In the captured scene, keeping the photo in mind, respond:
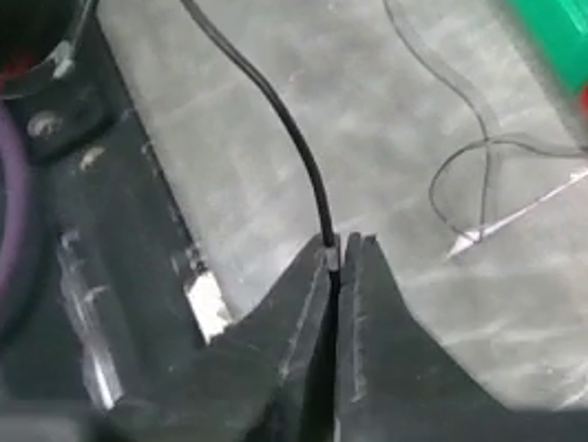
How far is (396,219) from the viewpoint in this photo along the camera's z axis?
39.9cm

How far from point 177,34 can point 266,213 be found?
122 millimetres

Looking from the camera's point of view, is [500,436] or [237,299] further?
[237,299]

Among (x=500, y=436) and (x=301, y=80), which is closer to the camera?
(x=500, y=436)

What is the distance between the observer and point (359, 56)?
1.418 ft

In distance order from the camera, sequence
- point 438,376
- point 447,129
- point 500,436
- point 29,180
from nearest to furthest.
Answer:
1. point 500,436
2. point 438,376
3. point 447,129
4. point 29,180

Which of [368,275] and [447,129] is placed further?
[447,129]

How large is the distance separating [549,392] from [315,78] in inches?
7.46

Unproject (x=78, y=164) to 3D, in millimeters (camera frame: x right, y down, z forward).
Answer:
(-113, -30, 470)

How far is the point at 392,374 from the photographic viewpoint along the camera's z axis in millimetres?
88

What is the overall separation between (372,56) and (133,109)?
5.21 inches

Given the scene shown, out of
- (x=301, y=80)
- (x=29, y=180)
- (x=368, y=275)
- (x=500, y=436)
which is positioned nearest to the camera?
(x=500, y=436)

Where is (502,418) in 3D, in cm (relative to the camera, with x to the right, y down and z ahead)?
(0.8, 0.8, 3.4)

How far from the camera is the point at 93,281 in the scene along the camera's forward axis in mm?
445

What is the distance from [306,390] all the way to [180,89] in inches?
15.53

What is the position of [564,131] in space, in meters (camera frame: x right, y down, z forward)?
(0.122, -0.040, 0.382)

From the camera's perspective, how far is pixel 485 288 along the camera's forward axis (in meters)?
0.376

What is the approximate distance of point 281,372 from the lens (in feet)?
0.293

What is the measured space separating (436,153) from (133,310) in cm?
16.4

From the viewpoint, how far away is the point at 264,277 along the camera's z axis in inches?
16.36

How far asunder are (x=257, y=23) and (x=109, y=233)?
13.3cm

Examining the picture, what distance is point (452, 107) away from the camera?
15.97 inches

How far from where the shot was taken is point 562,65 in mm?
360
